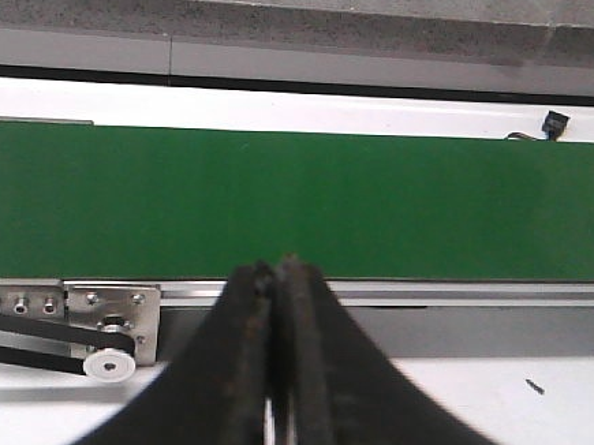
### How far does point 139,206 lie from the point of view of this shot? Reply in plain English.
About 419 mm from the camera.

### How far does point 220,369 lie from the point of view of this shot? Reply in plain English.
About 79 mm from the camera.

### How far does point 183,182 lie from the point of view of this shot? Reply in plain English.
About 444 mm from the camera.

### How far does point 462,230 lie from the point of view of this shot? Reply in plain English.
About 446 mm from the camera.

